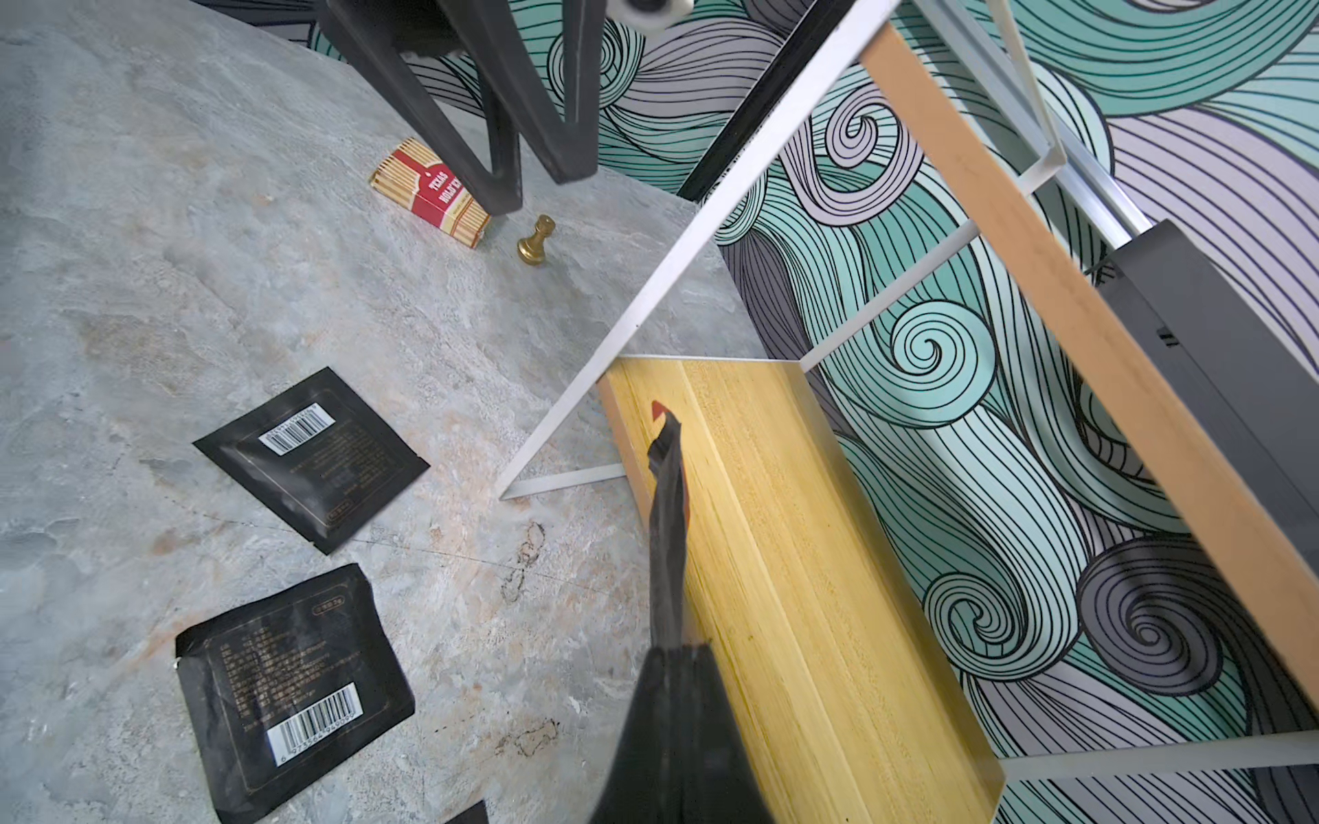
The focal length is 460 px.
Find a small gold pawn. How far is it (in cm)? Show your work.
Position in the image: (533, 244)
Endpoints: (527, 263), (542, 214)
Span in the image = √((542 - 527)² + (263 - 214)²) = 51 px
Actual span ≈ 4.8 cm
Depth = focal length × actual span / span in the image = 460 × 4.8 / 51 = 43.3 cm
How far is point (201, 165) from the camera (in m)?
0.319
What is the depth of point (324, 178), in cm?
37.2
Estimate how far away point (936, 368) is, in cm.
55.8
